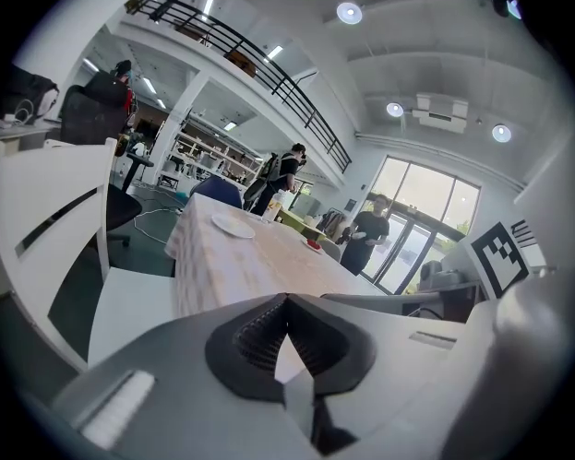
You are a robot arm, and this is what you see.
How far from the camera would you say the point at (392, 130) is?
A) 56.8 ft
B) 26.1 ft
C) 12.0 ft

C) 12.0 ft

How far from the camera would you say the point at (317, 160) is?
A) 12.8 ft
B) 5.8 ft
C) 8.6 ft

A) 12.8 ft

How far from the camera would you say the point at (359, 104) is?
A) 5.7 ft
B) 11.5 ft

B) 11.5 ft

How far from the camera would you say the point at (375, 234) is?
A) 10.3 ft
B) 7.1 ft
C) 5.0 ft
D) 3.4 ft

C) 5.0 ft

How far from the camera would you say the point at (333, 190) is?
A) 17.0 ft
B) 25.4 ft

A) 17.0 ft

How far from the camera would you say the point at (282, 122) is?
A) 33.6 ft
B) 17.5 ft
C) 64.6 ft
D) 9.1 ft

D) 9.1 ft

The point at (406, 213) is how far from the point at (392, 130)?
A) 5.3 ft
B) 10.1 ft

B) 10.1 ft

